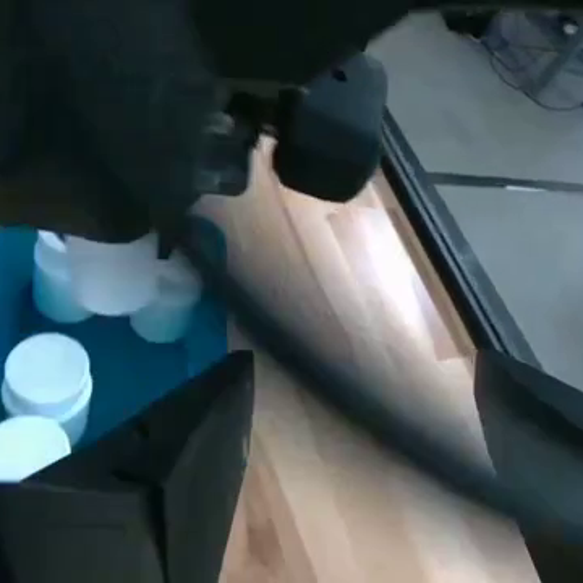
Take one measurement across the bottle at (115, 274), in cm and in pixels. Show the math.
Real size ≈ 3.6 cm
Endpoints: (70, 277), (154, 273)
Size in pixels = √((154 − 70)² + (277 − 273)²) = 84 px
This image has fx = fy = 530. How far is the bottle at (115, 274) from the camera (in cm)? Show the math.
Depth = focal length × real size ÷ size in pixels = 530 × 3.6 ÷ 84 = 22.7 cm
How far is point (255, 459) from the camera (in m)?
0.334
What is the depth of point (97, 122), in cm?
10.7
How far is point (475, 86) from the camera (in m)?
2.990
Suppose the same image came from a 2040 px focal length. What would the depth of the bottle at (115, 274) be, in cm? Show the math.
Depth = focal length × real size ÷ size in pixels = 2040 × 3.6 ÷ 84 = 87.4 cm
